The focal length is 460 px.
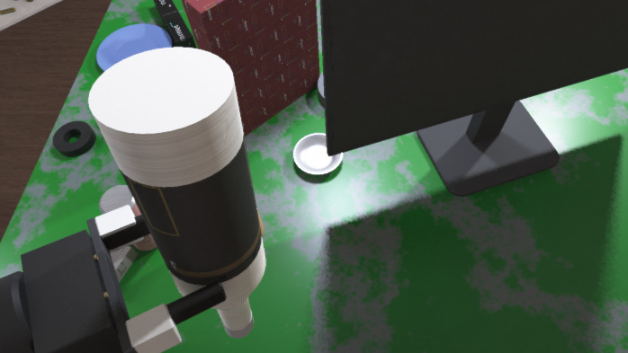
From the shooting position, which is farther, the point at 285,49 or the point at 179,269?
the point at 285,49

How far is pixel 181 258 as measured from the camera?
1.017 feet

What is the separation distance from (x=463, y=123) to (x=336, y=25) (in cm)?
45.6

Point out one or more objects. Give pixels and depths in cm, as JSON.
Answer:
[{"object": "bottle", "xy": [187, 170], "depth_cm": 24.7}, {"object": "plate", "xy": [130, 43], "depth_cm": 101.2}, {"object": "box", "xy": [173, 20], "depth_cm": 98.6}]

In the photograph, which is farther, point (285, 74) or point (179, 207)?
point (285, 74)

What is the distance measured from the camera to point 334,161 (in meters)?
0.827

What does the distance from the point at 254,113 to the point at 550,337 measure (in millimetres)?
603

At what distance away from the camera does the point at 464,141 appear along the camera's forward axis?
2.726 feet

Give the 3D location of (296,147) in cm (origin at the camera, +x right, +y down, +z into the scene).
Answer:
(-3.2, -5.3, 83.0)

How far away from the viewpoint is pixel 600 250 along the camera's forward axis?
724 millimetres

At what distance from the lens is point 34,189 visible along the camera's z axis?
83.4 cm

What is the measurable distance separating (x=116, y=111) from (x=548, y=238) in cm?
71.1

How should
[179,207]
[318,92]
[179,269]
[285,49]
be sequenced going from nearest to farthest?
[179,207] < [179,269] < [285,49] < [318,92]

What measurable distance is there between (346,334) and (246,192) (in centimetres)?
44.9

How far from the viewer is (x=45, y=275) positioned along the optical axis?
319mm

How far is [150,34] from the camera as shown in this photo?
1.016 m

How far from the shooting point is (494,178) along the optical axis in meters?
0.789

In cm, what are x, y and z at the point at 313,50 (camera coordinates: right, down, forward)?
(-0.1, -23.4, 84.4)
